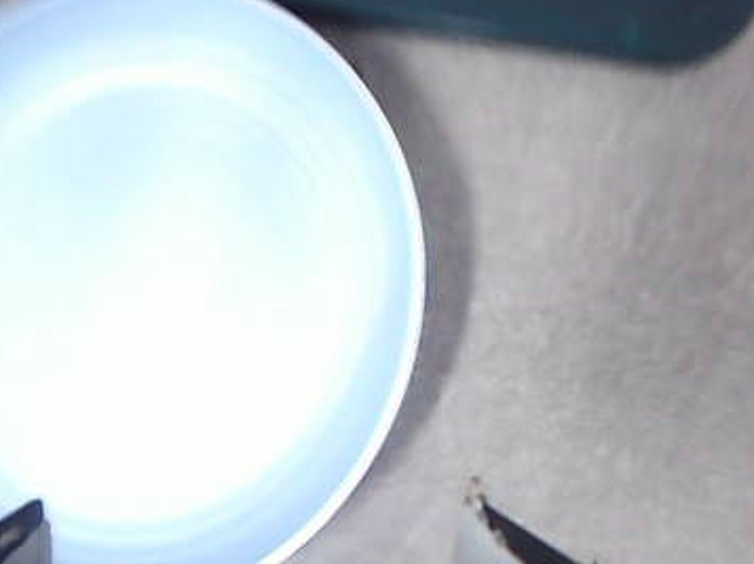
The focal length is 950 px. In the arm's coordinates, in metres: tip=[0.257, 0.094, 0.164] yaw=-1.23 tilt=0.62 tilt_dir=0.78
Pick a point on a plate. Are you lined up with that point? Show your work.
Plate: pixel (123, 279)
Spot straight below the gripper: (403, 520)
Error right in the picture: about -0.090 m
Error up in the picture: about 0.078 m
Picture right, in the arm's axes = (cos(yaw), sin(yaw)) = (cos(-1.23), sin(-1.23)) = (0.334, -0.942)
Picture up, in the arm's axes = (-sin(yaw), cos(yaw)) = (0.942, 0.334)
Move = error right * picture right + error up * picture up = -0.090 * (0.334, -0.942) + 0.078 * (0.942, 0.334) = (0.043, 0.111) m
Goal = tip + move = (0.257, 0.094) + (0.043, 0.111) = (0.300, 0.205) m
Distance to move = sqrt(0.043^2 + 0.111^2) = 0.119 m
Lined up (within 0.02 m)? 0.119 >= 0.02, so no
